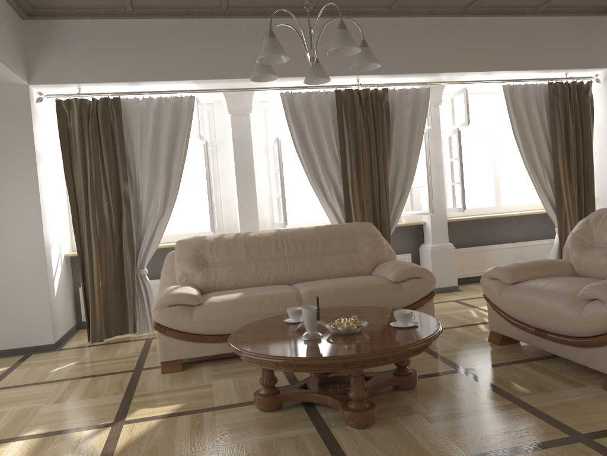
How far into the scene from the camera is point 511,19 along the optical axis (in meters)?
5.42

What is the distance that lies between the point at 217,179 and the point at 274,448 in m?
3.90

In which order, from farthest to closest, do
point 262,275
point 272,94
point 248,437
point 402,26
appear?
point 272,94 → point 402,26 → point 262,275 → point 248,437

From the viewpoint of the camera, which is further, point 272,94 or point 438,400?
point 272,94

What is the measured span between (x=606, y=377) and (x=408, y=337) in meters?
1.10

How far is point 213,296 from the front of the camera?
12.5ft

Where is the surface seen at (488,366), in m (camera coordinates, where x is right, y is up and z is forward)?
(1.13, -0.85, 3.23)

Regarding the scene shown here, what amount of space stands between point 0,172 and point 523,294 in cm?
423

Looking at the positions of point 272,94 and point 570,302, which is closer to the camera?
point 570,302

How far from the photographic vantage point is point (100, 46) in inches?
182

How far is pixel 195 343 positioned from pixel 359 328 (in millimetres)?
1480

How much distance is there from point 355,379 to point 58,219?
12.4 ft

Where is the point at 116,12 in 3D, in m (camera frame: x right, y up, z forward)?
(-1.62, 1.86, 4.56)

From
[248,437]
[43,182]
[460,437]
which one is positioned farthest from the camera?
[43,182]

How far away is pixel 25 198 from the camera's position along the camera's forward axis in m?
4.52

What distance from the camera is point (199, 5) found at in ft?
15.1

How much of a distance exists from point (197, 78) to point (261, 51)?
238 cm

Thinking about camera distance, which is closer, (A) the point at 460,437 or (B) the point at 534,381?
(A) the point at 460,437

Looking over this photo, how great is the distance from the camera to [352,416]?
97.1 inches

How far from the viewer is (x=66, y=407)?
311cm

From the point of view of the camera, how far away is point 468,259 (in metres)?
6.24

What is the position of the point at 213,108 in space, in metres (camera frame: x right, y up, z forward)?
(-1.00, 1.32, 5.83)

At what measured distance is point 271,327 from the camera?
3.02 meters
